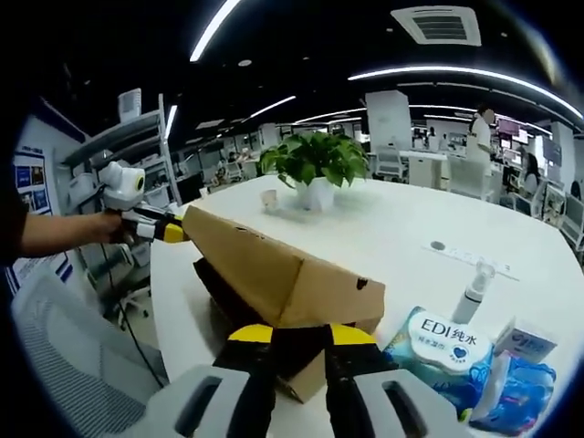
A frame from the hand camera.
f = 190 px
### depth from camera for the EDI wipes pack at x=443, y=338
5.6 inches

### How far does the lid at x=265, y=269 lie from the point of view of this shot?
4.0 inches

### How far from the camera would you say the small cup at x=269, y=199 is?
29.9 inches

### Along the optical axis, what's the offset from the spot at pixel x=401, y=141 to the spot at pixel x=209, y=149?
39.5 inches

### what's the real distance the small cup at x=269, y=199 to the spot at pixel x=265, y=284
27.2 inches

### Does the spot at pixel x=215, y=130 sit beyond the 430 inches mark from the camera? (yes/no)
no

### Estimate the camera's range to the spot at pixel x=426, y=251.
15.3 inches

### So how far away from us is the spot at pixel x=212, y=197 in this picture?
52.3 inches

